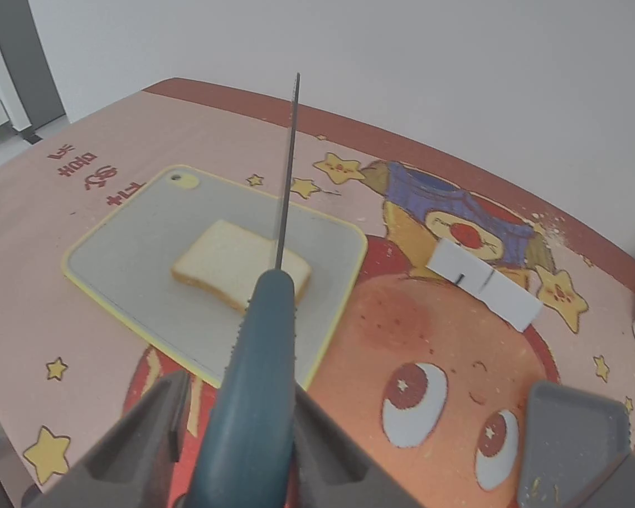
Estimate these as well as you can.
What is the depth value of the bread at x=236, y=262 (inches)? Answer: 9.4 in.
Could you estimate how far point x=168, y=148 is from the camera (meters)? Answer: 0.359 m.
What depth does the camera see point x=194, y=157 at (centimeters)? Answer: 35.2 cm.
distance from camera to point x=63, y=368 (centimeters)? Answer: 16.1 cm.
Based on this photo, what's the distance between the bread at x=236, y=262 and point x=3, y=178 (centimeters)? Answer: 43.1 cm.
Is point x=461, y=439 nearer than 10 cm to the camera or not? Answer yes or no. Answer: No.
